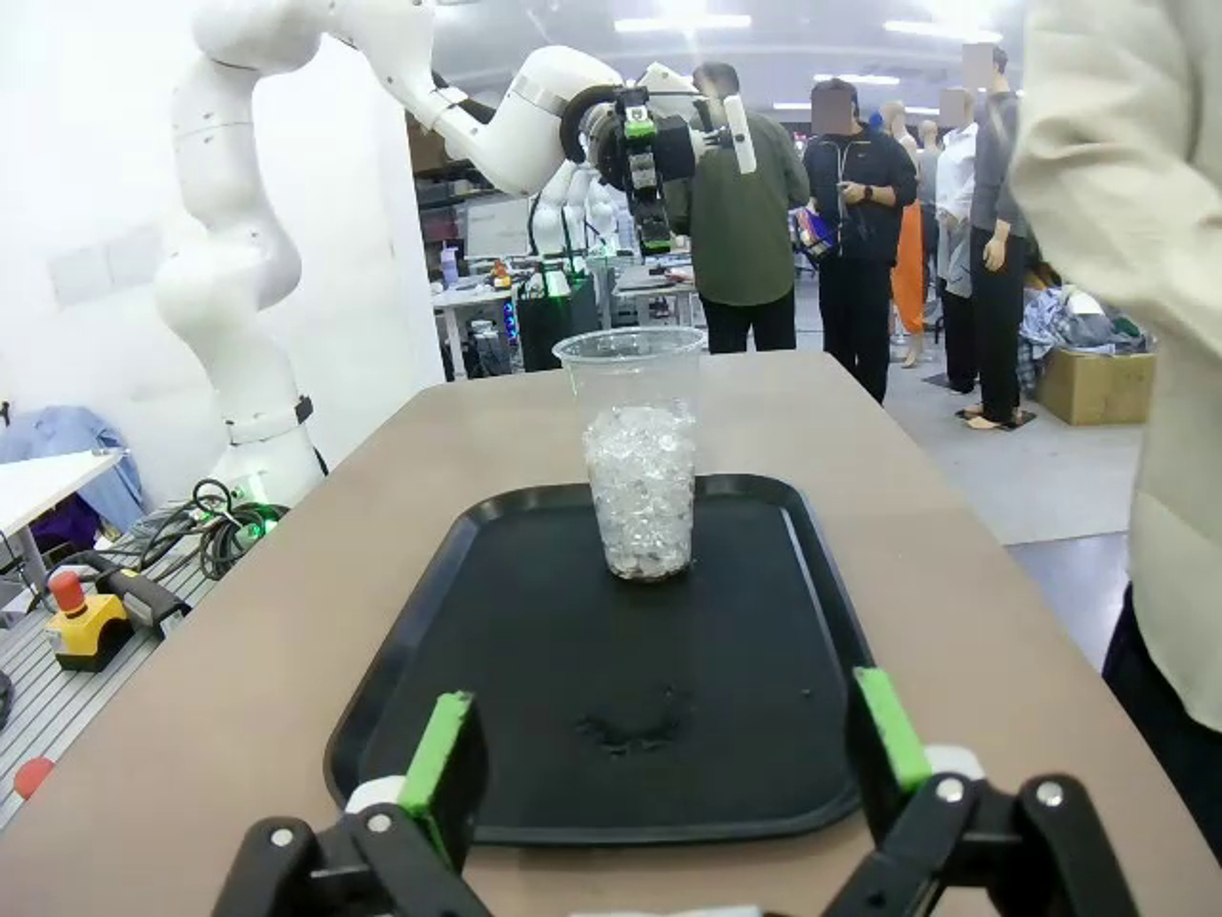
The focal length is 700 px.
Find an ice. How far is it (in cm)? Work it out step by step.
Pixel: (638, 447)
Endpoints: (592, 490), (692, 490)
Size in pixels = 692 - 592 = 100 px
True size ≈ 5.7 cm
Distance from the camera = focal length · true size / size in pixels = 700 · 5.7 / 100 = 39.9 cm
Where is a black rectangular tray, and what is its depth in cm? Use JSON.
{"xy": [669, 711], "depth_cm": 30.8}
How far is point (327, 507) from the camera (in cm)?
61.3
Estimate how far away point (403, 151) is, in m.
1.794
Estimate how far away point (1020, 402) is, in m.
3.081
